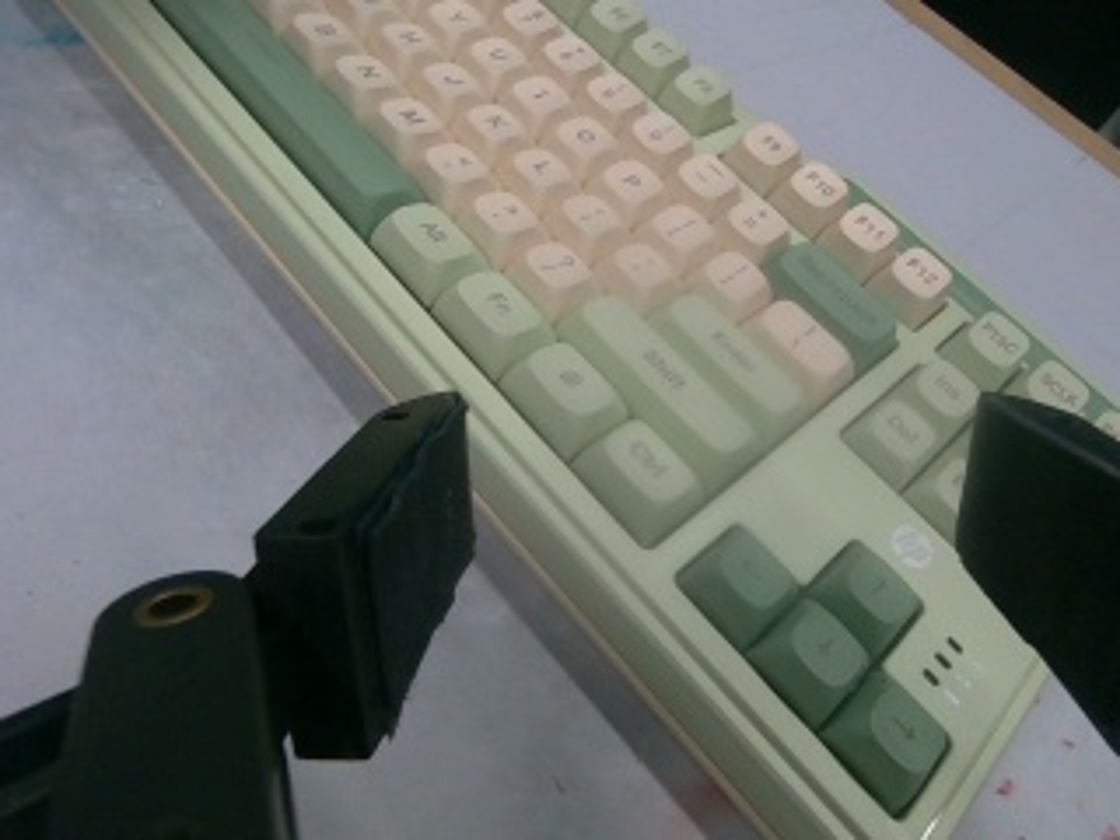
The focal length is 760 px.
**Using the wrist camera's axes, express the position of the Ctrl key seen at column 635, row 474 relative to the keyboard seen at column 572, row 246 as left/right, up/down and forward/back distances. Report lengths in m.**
right by 0.016 meters, down by 0.052 meters, back by 0.035 meters

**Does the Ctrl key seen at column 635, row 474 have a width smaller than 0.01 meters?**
no

